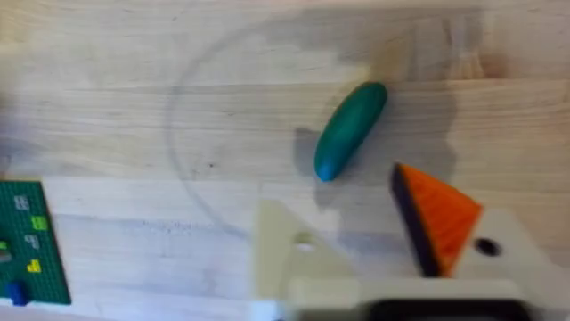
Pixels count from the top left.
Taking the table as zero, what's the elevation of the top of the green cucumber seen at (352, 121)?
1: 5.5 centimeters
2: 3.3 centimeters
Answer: 2
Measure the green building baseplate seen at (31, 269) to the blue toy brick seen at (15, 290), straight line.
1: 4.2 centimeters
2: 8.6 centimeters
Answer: 1
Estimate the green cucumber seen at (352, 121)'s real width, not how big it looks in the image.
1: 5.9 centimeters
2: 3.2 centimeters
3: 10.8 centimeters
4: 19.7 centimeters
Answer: 2
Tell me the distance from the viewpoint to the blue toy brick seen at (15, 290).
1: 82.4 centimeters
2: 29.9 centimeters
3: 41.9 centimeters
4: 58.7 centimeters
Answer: 3
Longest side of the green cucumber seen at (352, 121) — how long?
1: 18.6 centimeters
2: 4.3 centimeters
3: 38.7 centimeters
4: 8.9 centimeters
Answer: 4
